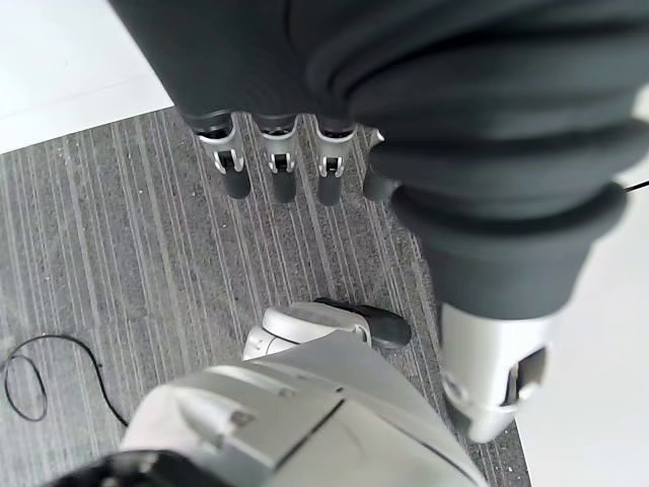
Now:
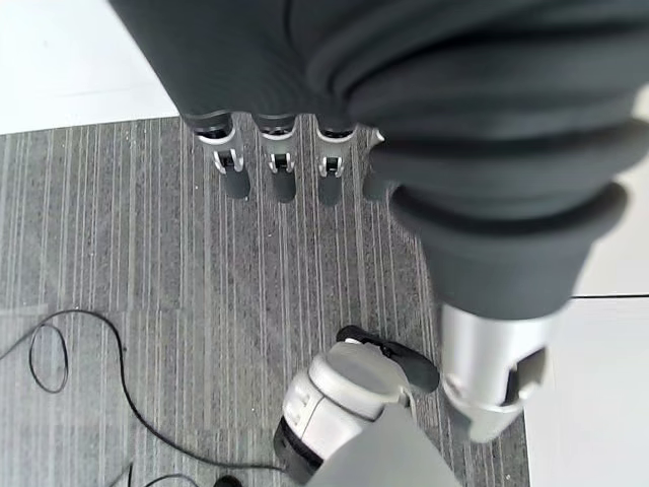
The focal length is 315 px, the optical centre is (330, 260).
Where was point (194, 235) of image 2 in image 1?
[148, 240]
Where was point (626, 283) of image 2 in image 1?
hidden
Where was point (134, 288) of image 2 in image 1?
[97, 303]
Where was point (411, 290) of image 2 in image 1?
[370, 254]
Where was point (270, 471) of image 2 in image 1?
hidden
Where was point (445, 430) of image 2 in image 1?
[424, 378]
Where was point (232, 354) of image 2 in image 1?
[209, 349]
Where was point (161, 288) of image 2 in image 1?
[125, 298]
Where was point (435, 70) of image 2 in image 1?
on the gripper
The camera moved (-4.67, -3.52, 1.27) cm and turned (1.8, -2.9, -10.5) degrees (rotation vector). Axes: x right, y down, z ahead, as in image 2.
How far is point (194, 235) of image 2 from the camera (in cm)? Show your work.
Same point in image 1: (148, 240)
Lens distortion: small
Without the rotation = (148, 240) rotated by (-1.8, 2.9, 10.5) degrees = (175, 220)
Disparity in x = 175 − 194 = -19 px
Pixels from centre = 175 − 330 = -155 px
Depth = (focal length × move right − pixels from centre × move ahead) / disparity = (315 × (-4.67) − (-155) × 1.27) / (-19) = (-1471.05 − (-196.85)) / (-19) = -1274.2 / (-19) = 67.1 cm
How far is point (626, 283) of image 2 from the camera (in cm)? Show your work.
Same point in image 1: hidden, so can't triangulate
Depth by eye ≈ 35.9 cm
